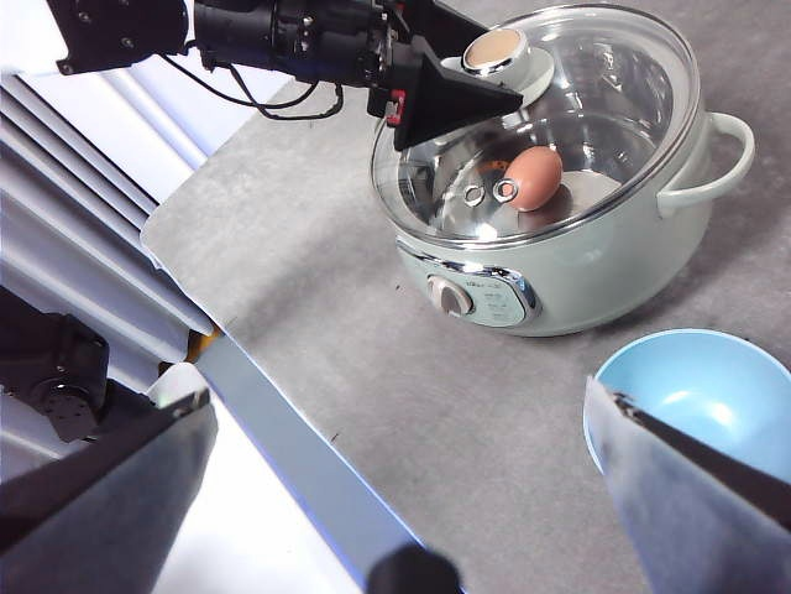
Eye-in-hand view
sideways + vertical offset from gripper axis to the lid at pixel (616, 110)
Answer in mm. To line the gripper up with the lid at pixel (616, 110) in its own frame, it should move 170 mm right and 48 mm up.
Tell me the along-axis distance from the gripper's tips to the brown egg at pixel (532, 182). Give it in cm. The brown egg at pixel (532, 182) lies ahead of the gripper tips, along the gripper axis, by 32.5 cm.
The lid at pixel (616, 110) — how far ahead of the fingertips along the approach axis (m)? Moving straight along its axis, the tool tip reaches the level of the lid at pixel (616, 110) after 0.357 m.
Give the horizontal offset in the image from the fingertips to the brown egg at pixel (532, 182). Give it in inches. Measured left/right from the fingertips, the brown egg at pixel (532, 182) sits 4.0 in right.
